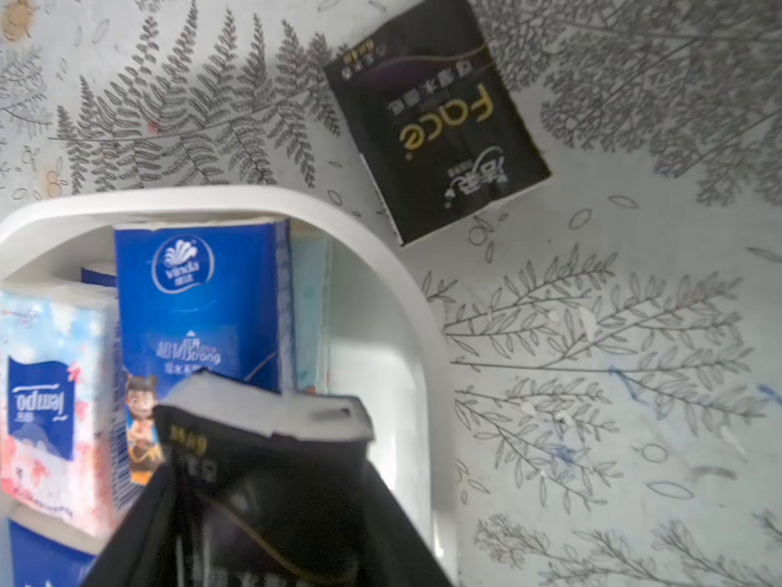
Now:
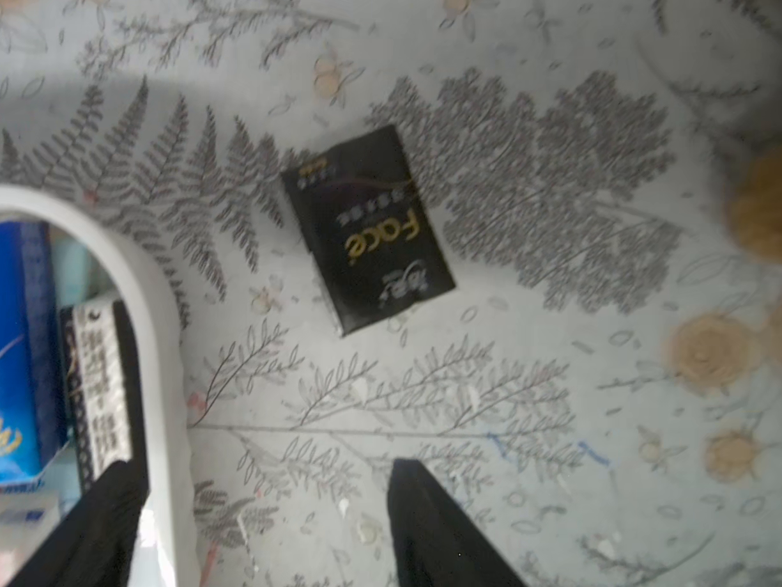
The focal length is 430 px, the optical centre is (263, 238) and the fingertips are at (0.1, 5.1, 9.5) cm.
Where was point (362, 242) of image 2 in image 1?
[420, 131]
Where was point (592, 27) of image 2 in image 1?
out of view
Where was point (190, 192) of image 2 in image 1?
[242, 110]
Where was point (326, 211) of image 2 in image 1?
[375, 101]
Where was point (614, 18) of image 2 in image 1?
out of view
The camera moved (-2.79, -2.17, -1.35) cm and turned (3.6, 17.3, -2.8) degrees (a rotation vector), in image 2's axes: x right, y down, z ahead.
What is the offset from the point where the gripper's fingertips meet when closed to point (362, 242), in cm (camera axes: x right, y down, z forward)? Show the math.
In image 1: (420, 131)
Lens distortion: small
Without the rotation = (420, 131) rotated by (-3.6, -17.3, 2.8) degrees = (287, 169)
Disparity in x = 287 − 362 = -75 px
Pixels from centre = 287 − 263 = 24 px
Depth = (focal length × move right − pixels from centre × move ahead) ÷ disparity = (430 × (-2.79) − 24 × (-1.35)) ÷ (-75) = (-1199.7 − (-32.4)) ÷ (-75) = -1167.3 ÷ (-75) = 15.6 cm
Right of the camera = (x − centre x) × depth ÷ focal length = (362 − 263) × 15.6 ÷ 430 = 3.6 cm
Down from the camera = (y − centre y) × depth ÷ focal length = (242 − 238) × 15.6 ÷ 430 = 0.1 cm
Offset = (right, down, depth) − fingertips = (3.6, 0.1, 15.6) − (0.1, 5.1, 9.5) = (3.5, -5.0, 6.1) cm
Between the fingers? no
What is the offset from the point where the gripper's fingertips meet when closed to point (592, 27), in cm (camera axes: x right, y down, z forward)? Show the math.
In image 1: out of view, so can't triangulate
Depth by eye ≈ 17.1 cm
Right of the camera ≈ 13.1 cm
Down from the camera ≈ -7.9 cm
Offset = (right, down, depth) − fingertips = (13.1, -7.9, 17.1) − (0.1, 5.1, 9.5) = (13.0, -13.0, 7.6) cm
Between the fingers? no
